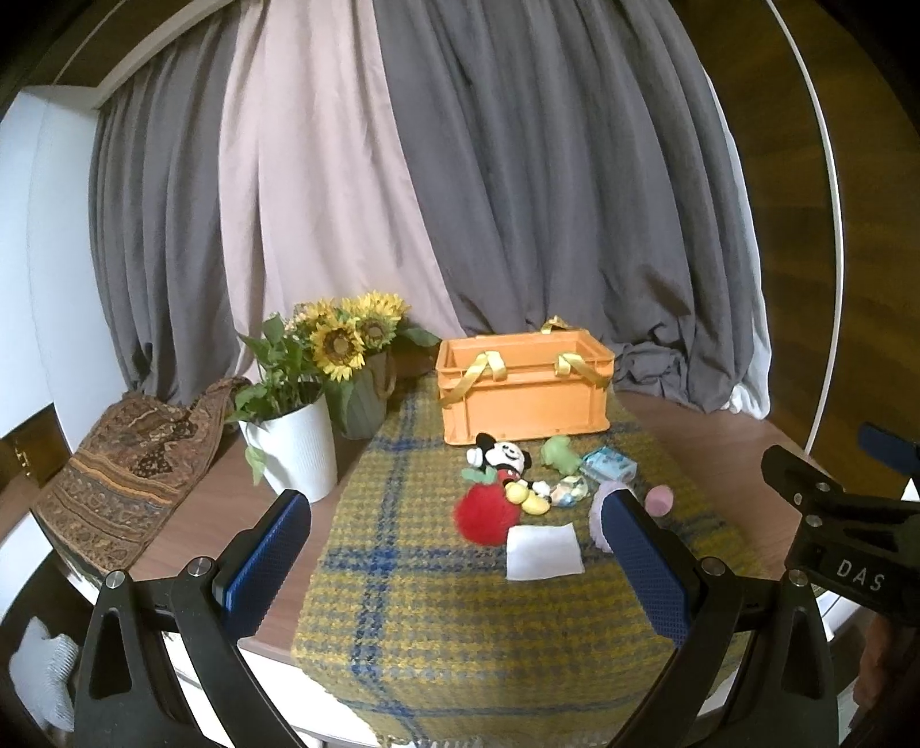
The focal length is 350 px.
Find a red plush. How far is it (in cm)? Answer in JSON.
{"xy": [483, 515], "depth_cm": 37.2}
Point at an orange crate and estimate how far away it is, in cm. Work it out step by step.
Location: (551, 388)
Opposite edges: (440, 392), (609, 379)
Span in the image = √((609 − 440)² + (392 − 379)²) = 169 px
Real span ≈ 27.5 cm
Depth = focal length × real span / span in the image = 350 × 27.5 / 169 = 57.0 cm
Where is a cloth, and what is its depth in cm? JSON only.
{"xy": [413, 627], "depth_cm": 28.4}
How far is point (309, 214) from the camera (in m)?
0.620
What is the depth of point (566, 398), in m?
0.562
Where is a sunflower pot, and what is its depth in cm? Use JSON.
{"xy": [375, 380], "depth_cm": 62.6}
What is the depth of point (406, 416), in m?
0.720
